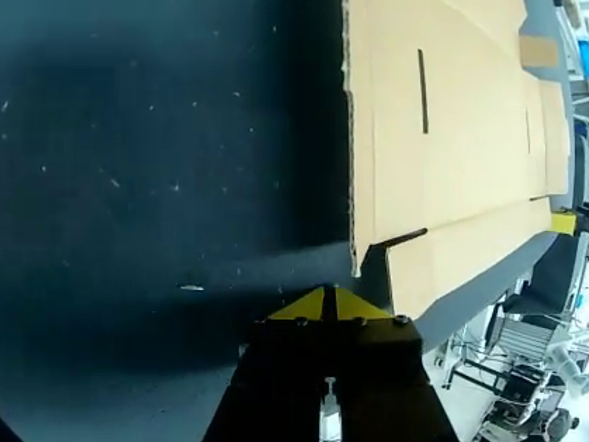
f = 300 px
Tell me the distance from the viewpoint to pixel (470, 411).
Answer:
244.1 centimeters.
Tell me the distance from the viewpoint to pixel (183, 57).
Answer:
7.2 centimeters.
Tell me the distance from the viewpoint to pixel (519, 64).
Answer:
20.2 centimeters.
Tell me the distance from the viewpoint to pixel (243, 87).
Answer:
8.3 centimeters.
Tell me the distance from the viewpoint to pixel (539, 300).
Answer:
90.5 centimeters.
